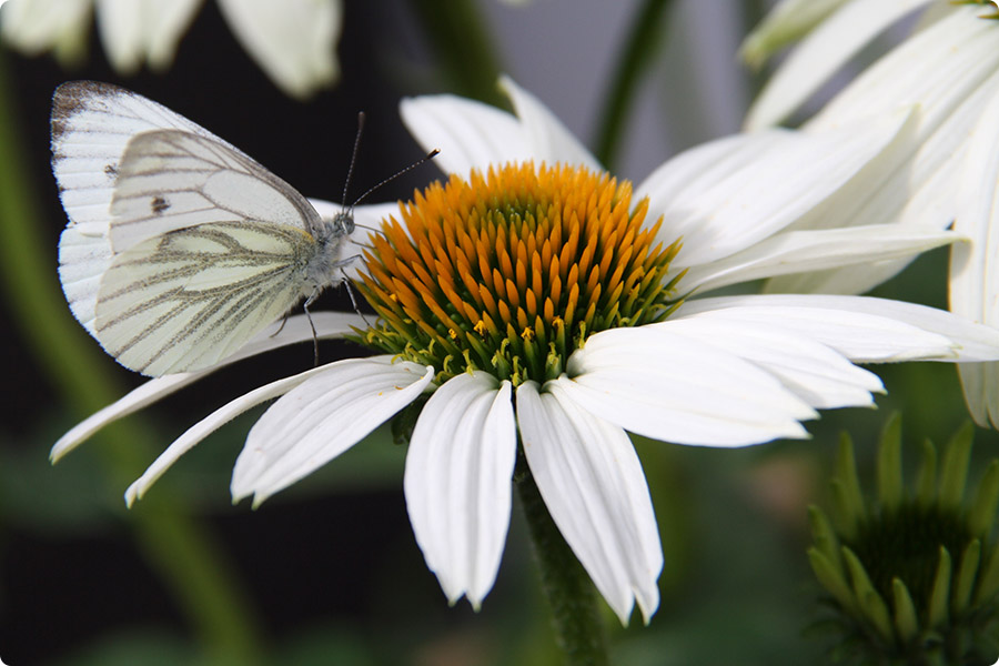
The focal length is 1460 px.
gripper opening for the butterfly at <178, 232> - 2.5 cm
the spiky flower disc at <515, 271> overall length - 2.6 cm
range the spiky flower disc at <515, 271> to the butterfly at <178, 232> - 2.9 cm
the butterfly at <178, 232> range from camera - 12.4 cm
